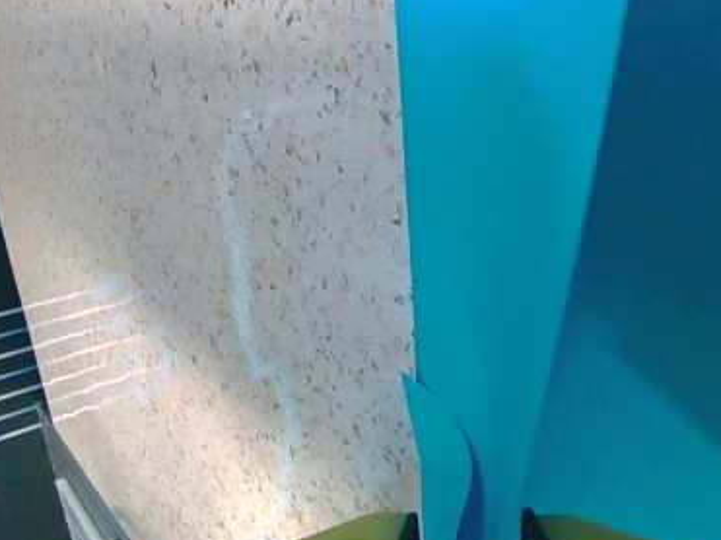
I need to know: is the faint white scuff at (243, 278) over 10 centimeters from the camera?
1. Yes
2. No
1

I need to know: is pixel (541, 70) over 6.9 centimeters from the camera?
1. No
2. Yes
2

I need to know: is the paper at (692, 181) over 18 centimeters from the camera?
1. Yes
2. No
2

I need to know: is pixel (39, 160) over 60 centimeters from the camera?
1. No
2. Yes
1

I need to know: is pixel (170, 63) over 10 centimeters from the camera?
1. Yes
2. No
1

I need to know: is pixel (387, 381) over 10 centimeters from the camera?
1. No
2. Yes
2

